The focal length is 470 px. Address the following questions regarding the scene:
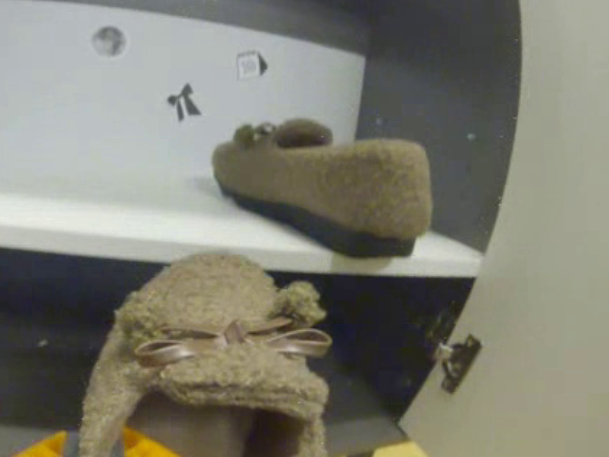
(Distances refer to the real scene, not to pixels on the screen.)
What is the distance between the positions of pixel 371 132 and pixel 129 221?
41.2 centimetres

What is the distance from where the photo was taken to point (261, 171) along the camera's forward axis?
0.358m

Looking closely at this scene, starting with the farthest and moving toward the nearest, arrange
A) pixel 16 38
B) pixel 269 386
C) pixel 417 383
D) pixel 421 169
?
pixel 417 383 > pixel 16 38 > pixel 421 169 > pixel 269 386

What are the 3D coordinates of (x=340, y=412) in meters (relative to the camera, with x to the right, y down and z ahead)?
(0.061, 0.227, 0.492)

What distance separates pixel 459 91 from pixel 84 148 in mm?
433

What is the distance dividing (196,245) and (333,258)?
0.094 meters

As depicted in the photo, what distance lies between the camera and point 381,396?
1.737 ft

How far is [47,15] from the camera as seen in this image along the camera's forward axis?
387mm

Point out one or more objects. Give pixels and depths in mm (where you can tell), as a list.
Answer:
- fuzzy brown shoe [216, 370]
- open shoe cabinet [165, 23]: 458 mm

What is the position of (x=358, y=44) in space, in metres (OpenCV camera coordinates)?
(0.095, -0.271, 0.595)

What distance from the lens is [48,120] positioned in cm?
43.4

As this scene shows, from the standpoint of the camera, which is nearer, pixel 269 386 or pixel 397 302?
pixel 269 386

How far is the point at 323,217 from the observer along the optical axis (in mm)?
316

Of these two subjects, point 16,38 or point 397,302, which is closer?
point 16,38

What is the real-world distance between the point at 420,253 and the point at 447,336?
0.147 m

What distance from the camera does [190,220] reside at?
0.319 meters

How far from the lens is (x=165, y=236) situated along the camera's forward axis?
0.893 ft

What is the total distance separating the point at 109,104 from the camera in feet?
1.507
